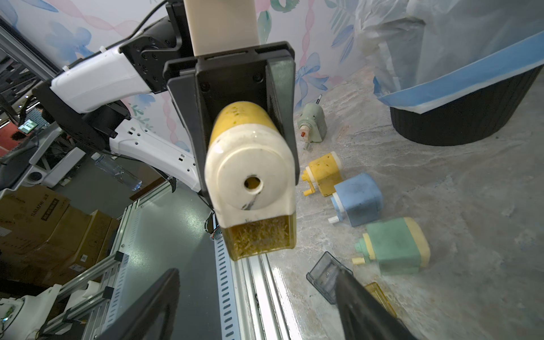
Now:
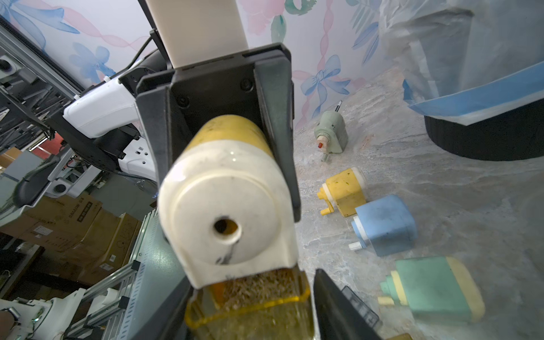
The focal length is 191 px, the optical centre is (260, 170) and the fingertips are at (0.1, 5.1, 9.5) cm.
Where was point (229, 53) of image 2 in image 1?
[243, 47]
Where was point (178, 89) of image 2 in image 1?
[202, 77]
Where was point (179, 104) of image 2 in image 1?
[201, 89]
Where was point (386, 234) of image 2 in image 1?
[359, 204]
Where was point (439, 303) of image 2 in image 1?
[398, 252]
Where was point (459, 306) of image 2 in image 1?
[412, 252]
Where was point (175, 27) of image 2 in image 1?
[203, 20]
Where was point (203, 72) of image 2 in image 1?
[224, 64]
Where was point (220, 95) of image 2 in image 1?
[235, 84]
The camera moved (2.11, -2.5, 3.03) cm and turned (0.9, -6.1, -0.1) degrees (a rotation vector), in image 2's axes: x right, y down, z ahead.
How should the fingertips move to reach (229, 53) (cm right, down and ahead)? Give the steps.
Match in image 1: (243, 47)
Lens distortion: small
With the camera's turn undone = (243, 47) rotated by (-0.9, 6.1, 0.1) degrees = (264, 52)
Shift in x = 264 − 229 = 35 px
Pixels from centre = 264 − 260 = 4 px
Depth = (focal length × move right − pixels from centre × move ahead) / shift = (191 × 2.11 − 4 × 3.03) / 35 = (403.01 − 12.12) / 35 = 390.89 / 35 = 11.2 cm
Right of the camera ≈ -1.8 cm
Down from the camera ≈ -6.4 cm
From the fingertips = (right, down, depth) − fingertips = (-1.8, -6.4, 11.2) − (0.1, 5.1, 9.5) = (-1.9, -11.5, 1.7) cm
If I closed now, would that point be between the fingertips? no
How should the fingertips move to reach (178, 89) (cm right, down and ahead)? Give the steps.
Match in image 1: (202, 77)
Lens distortion: small
With the camera's turn undone = (202, 77) rotated by (-0.9, 6.1, 0.1) degrees = (224, 83)
Shift in x = 224 − 178 = 46 px
Pixels from centre = 224 − 260 = -36 px
Depth = (focal length × move right − pixels from centre × move ahead) / shift = (191 × 2.11 − (-36) × 3.03) / 46 = (403.01 − (-109.08)) / 46 = 512.09 / 46 = 11.1 cm
Right of the camera ≈ -4.7 cm
Down from the camera ≈ -4.4 cm
From the fingertips = (right, down, depth) − fingertips = (-4.7, -4.4, 11.1) − (0.1, 5.1, 9.5) = (-4.8, -9.5, 1.6) cm
If I closed now, would that point be between the fingertips? no
